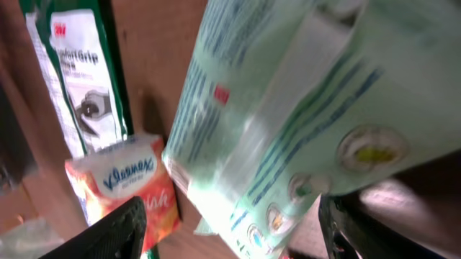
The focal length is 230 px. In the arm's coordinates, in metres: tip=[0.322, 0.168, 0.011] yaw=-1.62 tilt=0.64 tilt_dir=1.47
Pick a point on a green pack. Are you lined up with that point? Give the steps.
Green pack: pixel (70, 26)
Going straight down, the gripper lands at: (260, 182)
Error right in the image ≈ -0.141 m
Error up in the image ≈ 0.071 m
Image right, in the arm's axes = (cos(yaw), sin(yaw)) = (cos(-1.62), sin(-1.62)) = (-0.049, -0.999)
Image up, in the arm's axes = (-sin(yaw), cos(yaw)) = (0.999, -0.049)
Move = error right · image right + error up · image up = -0.141 · (-0.049, -0.999) + 0.071 · (0.999, -0.049) = (0.078, 0.137) m
Target = tip + move = (0.322, 0.168) + (0.078, 0.137) = (0.400, 0.305) m
Length of the move = √(0.078² + 0.137²) = 0.158 m
Lined up (within 0.02 m)? 0.158 ≥ 0.02, so no
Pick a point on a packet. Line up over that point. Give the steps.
Packet: pixel (120, 173)
Going straight down, the gripper lands at: (260, 182)
Error right in the image ≈ -0.069 m
Error up in the image ≈ -0.005 m, ignoring height (the point only appears above the landing spot because of the viewpoint)
Image right, in the arm's axes = (cos(yaw), sin(yaw)) = (cos(-1.62), sin(-1.62)) = (-0.049, -0.999)
Image up, in the arm's axes = (-sin(yaw), cos(yaw)) = (0.999, -0.049)
Move = error right · image right + error up · image up = -0.069 · (-0.049, -0.999) + (-0.005) · (0.999, -0.049) = (-0.002, 0.069) m
Target = tip + move = (0.322, 0.168) + (-0.002, 0.069) = (0.320, 0.237) m
Length of the move = √((-0.002)² + 0.069²) = 0.069 m
Lined up before moving (within 0.02 m)? 0.069 ≥ 0.02, so no
